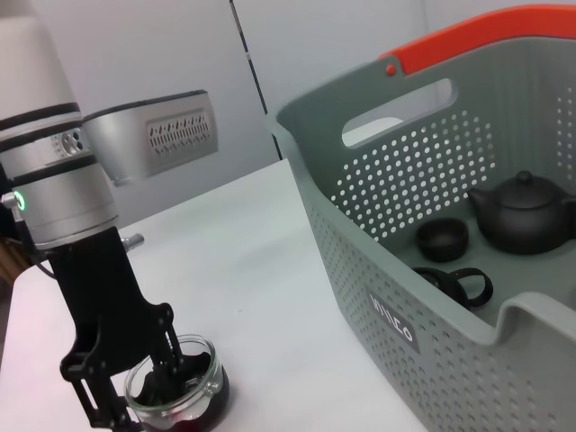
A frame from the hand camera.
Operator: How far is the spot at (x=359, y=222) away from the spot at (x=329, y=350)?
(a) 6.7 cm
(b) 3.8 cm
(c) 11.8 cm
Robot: c
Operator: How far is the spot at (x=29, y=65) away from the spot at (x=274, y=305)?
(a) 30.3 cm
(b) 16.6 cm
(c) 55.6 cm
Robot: a
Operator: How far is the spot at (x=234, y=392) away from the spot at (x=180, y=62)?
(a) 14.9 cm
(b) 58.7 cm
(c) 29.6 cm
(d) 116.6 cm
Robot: b
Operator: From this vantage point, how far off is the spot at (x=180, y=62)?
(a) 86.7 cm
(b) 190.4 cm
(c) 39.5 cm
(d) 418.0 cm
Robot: a
